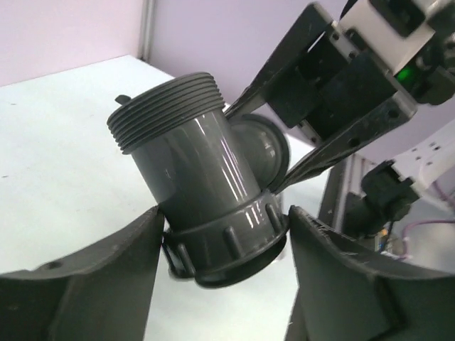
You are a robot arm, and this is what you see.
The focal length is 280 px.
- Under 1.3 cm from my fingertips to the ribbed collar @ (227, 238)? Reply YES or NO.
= NO
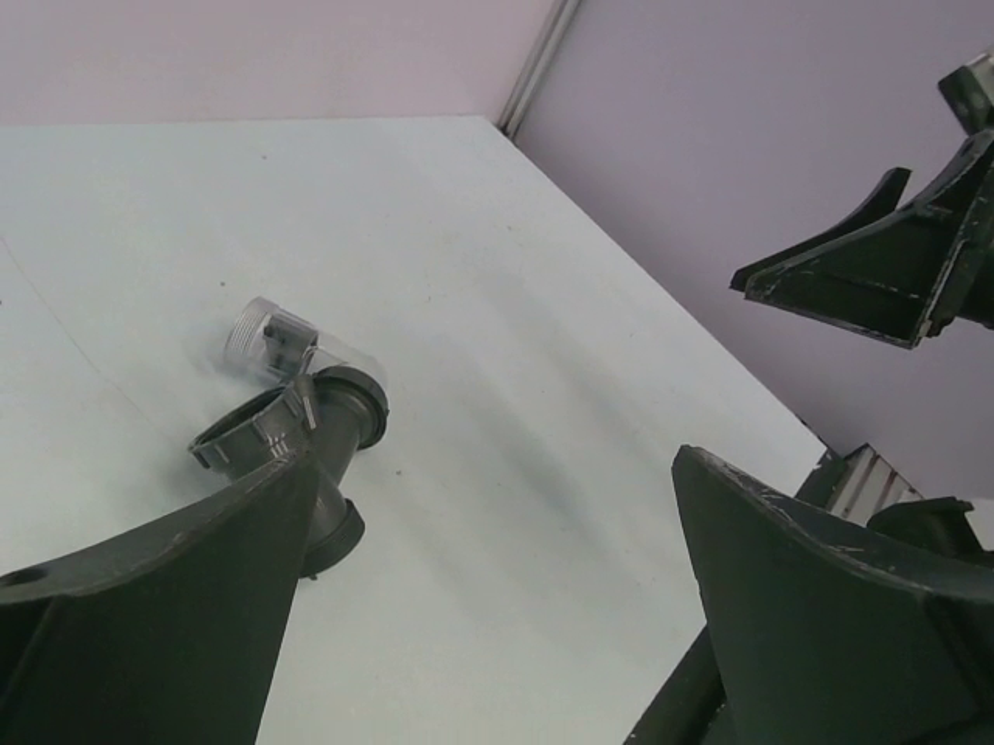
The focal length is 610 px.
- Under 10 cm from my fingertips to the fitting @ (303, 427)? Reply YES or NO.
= NO
